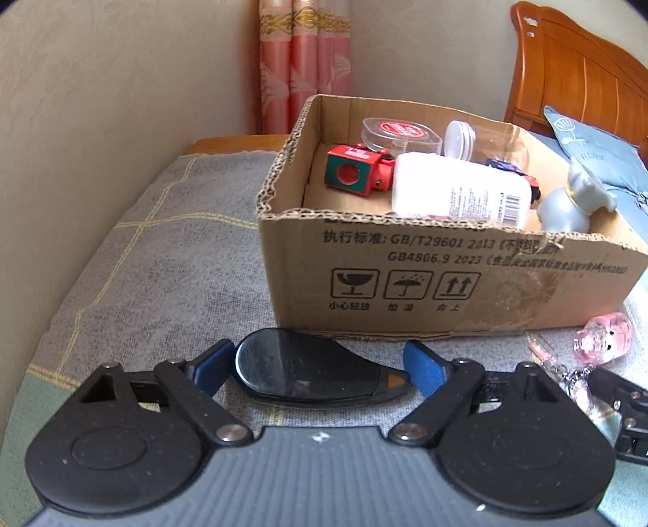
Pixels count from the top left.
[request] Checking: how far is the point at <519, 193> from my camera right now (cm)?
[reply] 15.4cm.
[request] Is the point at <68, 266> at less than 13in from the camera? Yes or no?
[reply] Yes.
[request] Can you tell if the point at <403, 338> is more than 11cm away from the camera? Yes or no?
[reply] Yes.
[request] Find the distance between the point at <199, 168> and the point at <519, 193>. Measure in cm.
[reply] 30.4cm.
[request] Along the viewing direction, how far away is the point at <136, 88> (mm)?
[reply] 234mm.
